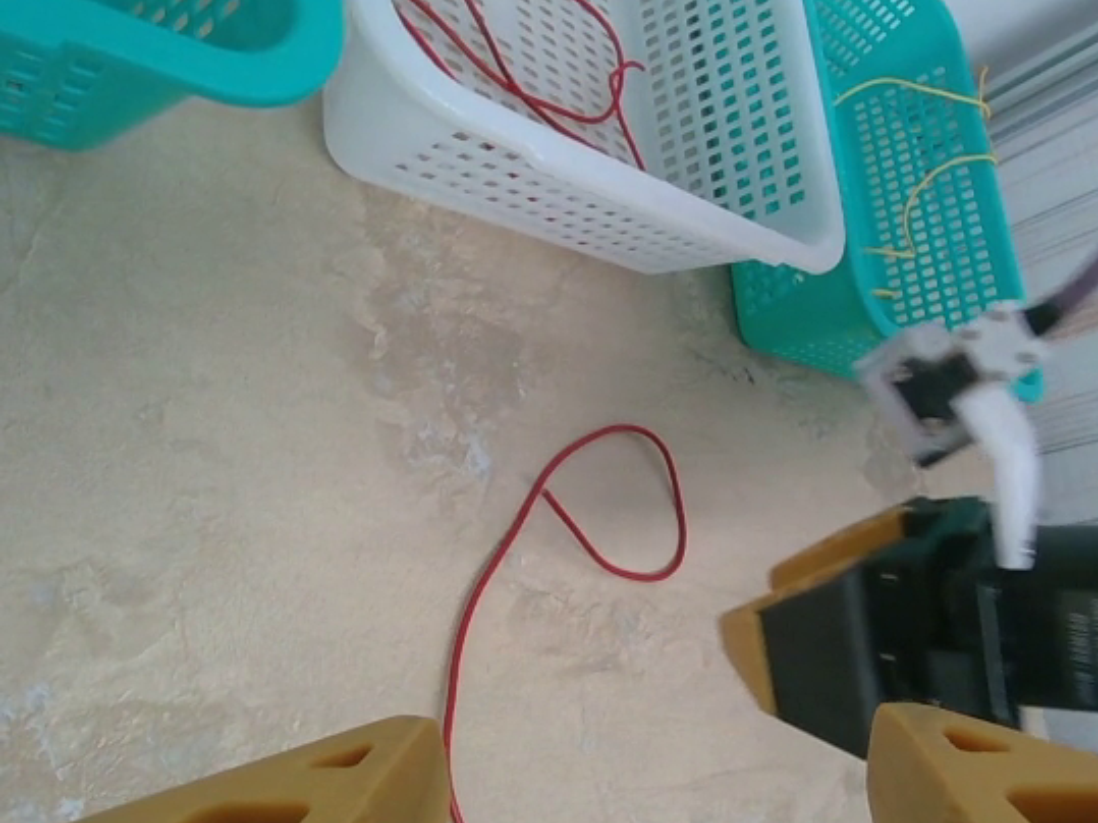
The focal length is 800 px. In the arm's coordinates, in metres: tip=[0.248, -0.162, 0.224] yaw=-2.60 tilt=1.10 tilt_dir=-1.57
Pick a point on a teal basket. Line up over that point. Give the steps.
Teal basket: pixel (102, 45)
Where the gripper would land: (141, 768)
Error right in the image ≈ -0.069 m
Error up in the image ≈ 0.143 m
Image right, in the arm's axes = (cos(yaw), sin(yaw)) = (cos(-2.60), sin(-2.60)) = (-0.857, -0.516)
Image up, in the arm's axes = (-sin(yaw), cos(yaw)) = (0.516, -0.857)
Move = error right × image right + error up × image up = -0.069 × (-0.857, -0.516) + 0.143 × (0.516, -0.857) = (0.133, -0.087) m
Goal = tip + move = (0.248, -0.162) + (0.133, -0.087) = (0.381, -0.249) m
Length of the move = √(0.133² + (-0.087)²) = 0.159 m
Lined up to begin with (within 0.02 m)? 0.159 ≥ 0.02, so no
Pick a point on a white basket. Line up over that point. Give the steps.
White basket: pixel (726, 106)
Where the gripper would land: (141, 768)
Error right in the image ≈ 0.194 m
Error up in the image ≈ 0.350 m
Image right, in the arm's axes = (cos(yaw), sin(yaw)) = (cos(-2.60), sin(-2.60)) = (-0.857, -0.516)
Image up, in the arm's axes = (-sin(yaw), cos(yaw)) = (0.516, -0.857)
Move = error right × image right + error up × image up = 0.194 × (-0.857, -0.516) + 0.350 × (0.516, -0.857) = (0.014, -0.400) m
Goal = tip + move = (0.248, -0.162) + (0.014, -0.400) = (0.262, -0.562) m
Length of the move = √(0.014² + (-0.400)²) = 0.400 m
Lined up to begin with (within 0.02 m)? 0.400 ≥ 0.02, so no
